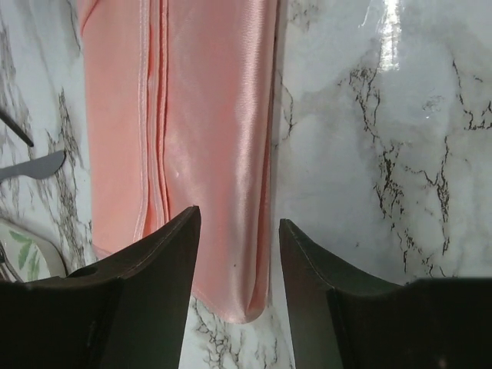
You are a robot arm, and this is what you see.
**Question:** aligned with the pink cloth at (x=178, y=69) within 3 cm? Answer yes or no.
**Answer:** no

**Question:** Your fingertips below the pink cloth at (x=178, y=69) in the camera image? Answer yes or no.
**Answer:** yes

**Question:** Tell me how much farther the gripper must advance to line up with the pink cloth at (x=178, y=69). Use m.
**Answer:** 0.088 m

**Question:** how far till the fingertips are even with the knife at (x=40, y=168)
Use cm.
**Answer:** 14.3 cm

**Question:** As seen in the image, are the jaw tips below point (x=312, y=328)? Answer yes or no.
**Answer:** no

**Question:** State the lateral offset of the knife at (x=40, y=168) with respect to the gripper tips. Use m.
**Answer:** 0.220 m to the left

